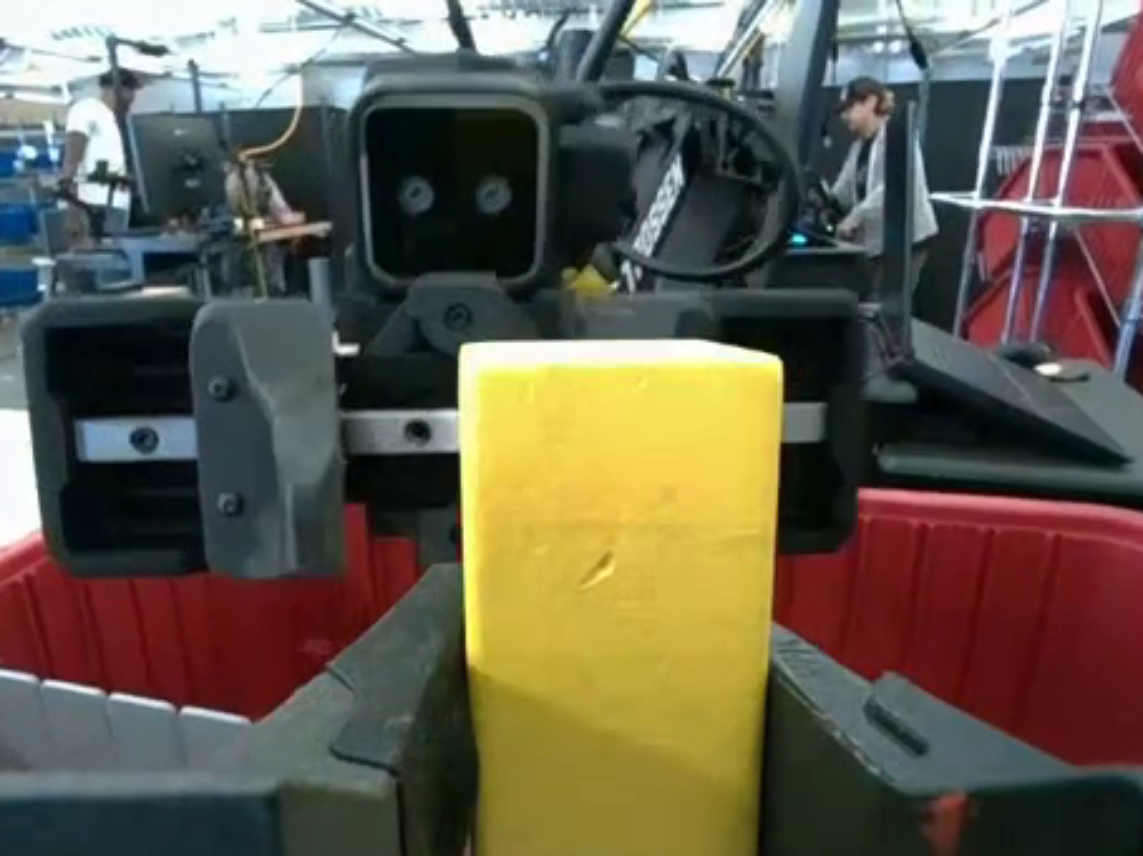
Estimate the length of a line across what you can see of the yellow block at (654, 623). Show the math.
Actual size ≈ 3.0 cm
Edge pixels: (467, 623), (769, 623)
Size in the image = 769 − 467 = 302 px
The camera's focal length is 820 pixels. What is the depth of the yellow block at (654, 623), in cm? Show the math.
Distance from the camera = focal length × actual size ÷ size in the image = 820 × 3.0 ÷ 302 = 8.1 cm
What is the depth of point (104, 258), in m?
3.717
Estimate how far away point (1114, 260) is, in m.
1.742
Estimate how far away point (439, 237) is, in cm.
20.7
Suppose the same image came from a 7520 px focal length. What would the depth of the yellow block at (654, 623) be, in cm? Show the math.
Distance from the camera = focal length × actual size ÷ size in the image = 7520 × 3.0 ÷ 302 = 74.7 cm
